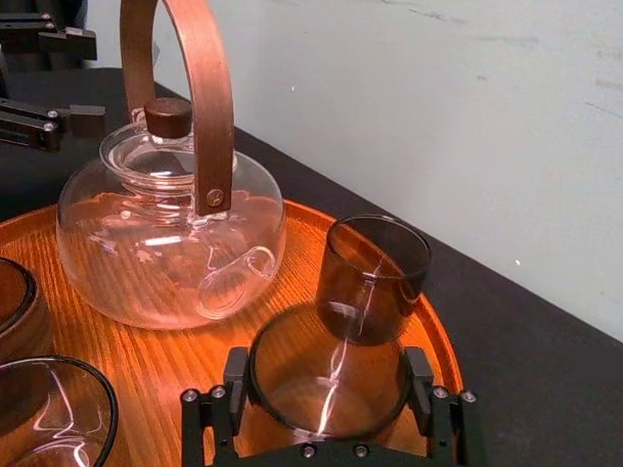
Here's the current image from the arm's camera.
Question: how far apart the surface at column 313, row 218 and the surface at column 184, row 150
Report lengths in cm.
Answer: 15.0 cm.

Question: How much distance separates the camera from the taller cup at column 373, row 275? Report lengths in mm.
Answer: 226 mm.

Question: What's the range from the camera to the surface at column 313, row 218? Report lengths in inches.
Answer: 14.1 in.

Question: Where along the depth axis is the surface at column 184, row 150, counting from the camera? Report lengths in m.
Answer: 0.231 m.

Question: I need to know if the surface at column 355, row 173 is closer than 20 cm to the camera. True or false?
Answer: False.

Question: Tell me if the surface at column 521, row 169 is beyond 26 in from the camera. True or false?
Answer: False.

